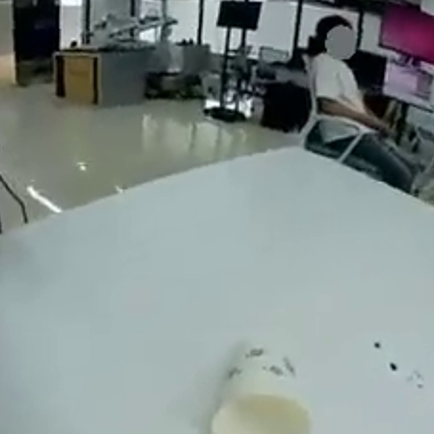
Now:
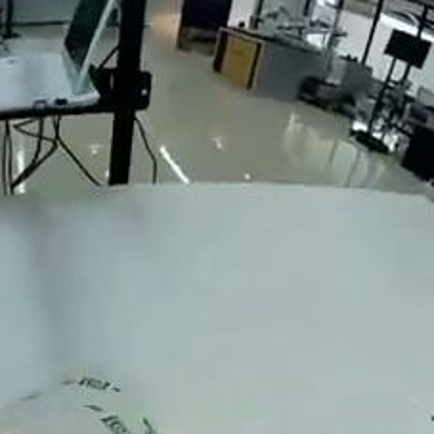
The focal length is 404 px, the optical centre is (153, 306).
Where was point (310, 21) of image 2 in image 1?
[139, 20]
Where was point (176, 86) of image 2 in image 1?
[25, 124]
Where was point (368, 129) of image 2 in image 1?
[220, 103]
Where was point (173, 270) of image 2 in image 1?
[71, 300]
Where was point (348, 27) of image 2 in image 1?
[177, 13]
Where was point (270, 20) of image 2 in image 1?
[100, 30]
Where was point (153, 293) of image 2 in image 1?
[60, 329]
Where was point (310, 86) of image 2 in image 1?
[154, 81]
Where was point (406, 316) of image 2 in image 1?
[313, 261]
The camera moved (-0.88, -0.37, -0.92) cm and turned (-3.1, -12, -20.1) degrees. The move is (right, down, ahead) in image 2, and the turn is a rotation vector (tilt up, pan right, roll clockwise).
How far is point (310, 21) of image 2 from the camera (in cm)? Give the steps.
Same point in image 1: (139, 20)
Lens distortion: too large to triangulate
Estimated depth ≈ 366.4 cm
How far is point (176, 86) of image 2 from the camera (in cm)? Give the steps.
Same point in image 1: (25, 124)
Lens distortion: too large to triangulate
Estimated depth ≈ 379.5 cm
